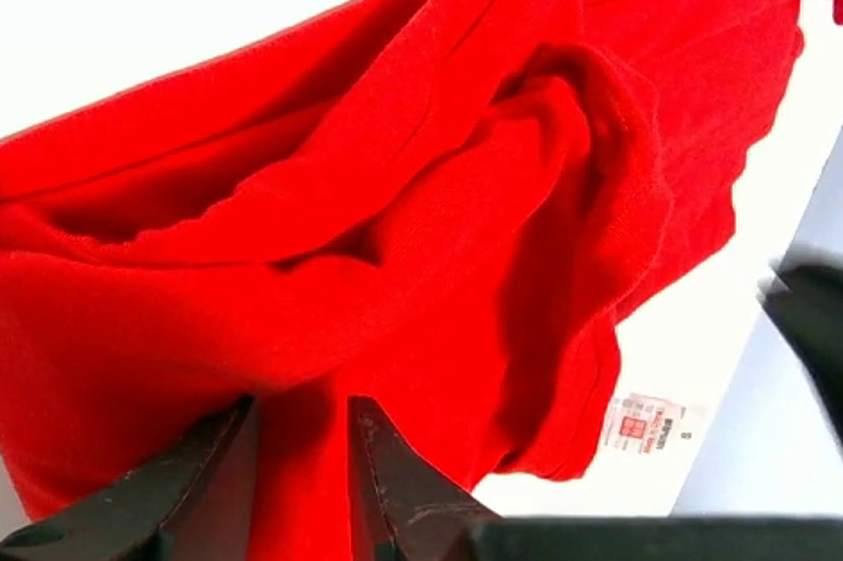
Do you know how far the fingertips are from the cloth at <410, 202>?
Roughly 0.05m.
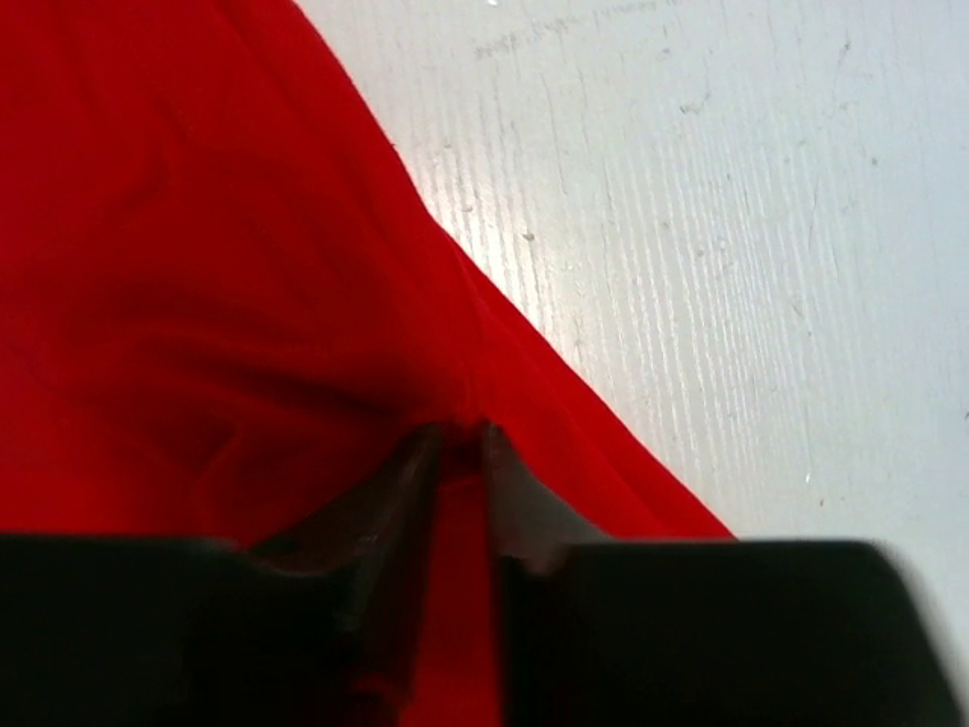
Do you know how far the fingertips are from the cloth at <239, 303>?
Roughly 0.06m.
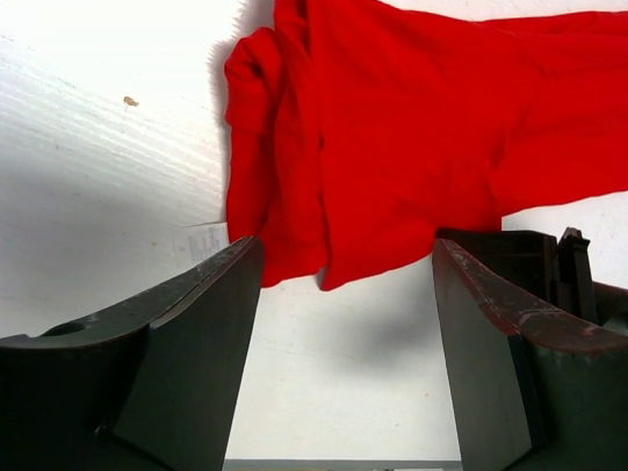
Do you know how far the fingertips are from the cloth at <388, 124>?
Roughly 0.15m.
